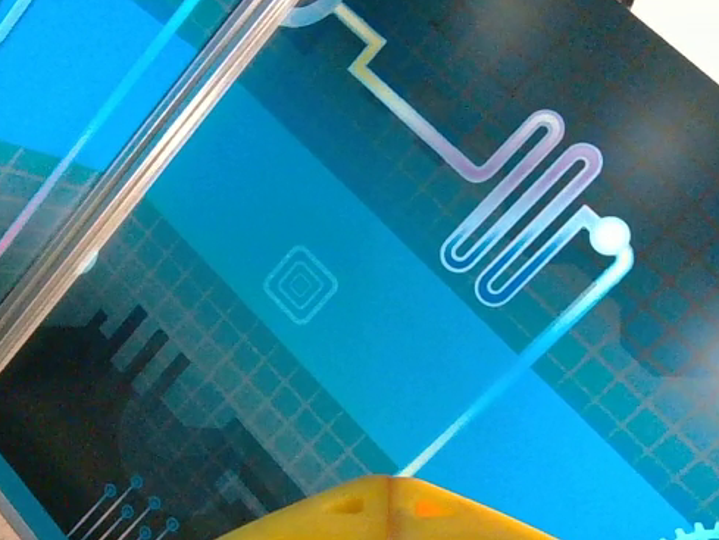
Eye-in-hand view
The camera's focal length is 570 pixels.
From this vantage point, how far off is the surface at 696,5?
A. 3456 mm
B. 5039 mm
C. 1626 mm
D. 2370 mm
D
Can you tell how far the surface at 325,502 is from the camera?
A. 168 mm
B. 78 mm
C. 37 mm
D. 359 mm
B
Camera distance of the surface at 40,16?
A. 1147 mm
B. 527 mm
B
what depth is the surface at 709,153 at
A. 2281 mm
B. 565 mm
C. 4585 mm
D. 1135 mm
B
